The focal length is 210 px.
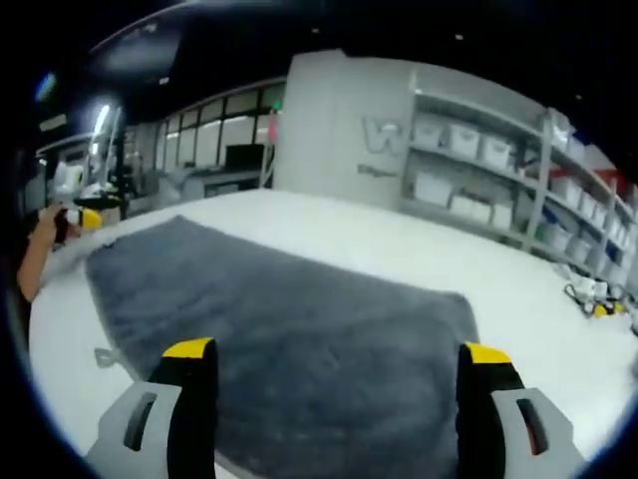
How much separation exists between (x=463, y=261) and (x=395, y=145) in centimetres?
223.6

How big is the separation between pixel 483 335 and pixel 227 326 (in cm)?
33.2

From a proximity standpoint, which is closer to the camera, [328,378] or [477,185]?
[328,378]

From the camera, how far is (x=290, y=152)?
8.747ft

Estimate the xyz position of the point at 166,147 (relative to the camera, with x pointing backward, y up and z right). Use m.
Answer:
(-3.820, 2.715, -4.380)

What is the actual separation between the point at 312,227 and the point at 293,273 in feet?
0.86

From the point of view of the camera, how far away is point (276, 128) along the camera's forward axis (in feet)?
7.89

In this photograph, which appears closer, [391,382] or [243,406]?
[243,406]

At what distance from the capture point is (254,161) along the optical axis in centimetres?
303.7

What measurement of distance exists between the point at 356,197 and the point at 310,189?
64.2cm

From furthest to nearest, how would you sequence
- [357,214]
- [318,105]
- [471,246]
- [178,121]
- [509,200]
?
[178,121] → [318,105] → [509,200] → [357,214] → [471,246]

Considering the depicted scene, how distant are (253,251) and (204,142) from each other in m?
4.85

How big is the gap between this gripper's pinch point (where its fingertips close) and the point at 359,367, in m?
0.08

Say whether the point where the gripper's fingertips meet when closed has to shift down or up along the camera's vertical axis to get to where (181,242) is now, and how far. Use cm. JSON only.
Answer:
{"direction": "up", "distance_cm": 6.9}

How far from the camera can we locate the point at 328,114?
93.51 inches

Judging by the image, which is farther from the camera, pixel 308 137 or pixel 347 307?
pixel 308 137

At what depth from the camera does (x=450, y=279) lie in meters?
0.37

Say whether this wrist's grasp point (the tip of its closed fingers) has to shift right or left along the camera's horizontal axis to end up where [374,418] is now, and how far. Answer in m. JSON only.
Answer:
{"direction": "right", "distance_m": 0.022}

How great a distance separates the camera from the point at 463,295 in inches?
12.29

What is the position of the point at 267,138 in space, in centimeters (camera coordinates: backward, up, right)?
(-241.8, 146.6, -85.0)

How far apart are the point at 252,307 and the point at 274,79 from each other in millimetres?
3938

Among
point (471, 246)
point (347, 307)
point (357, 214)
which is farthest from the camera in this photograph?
point (357, 214)

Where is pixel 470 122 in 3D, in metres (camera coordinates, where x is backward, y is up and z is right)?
(-1.708, 1.455, 1.574)

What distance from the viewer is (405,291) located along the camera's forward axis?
319mm

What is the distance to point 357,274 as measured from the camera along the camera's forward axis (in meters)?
0.35

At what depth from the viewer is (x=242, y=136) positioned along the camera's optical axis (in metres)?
3.37

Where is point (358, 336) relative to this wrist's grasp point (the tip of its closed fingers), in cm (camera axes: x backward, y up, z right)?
(-9.1, -4.1, 1.8)
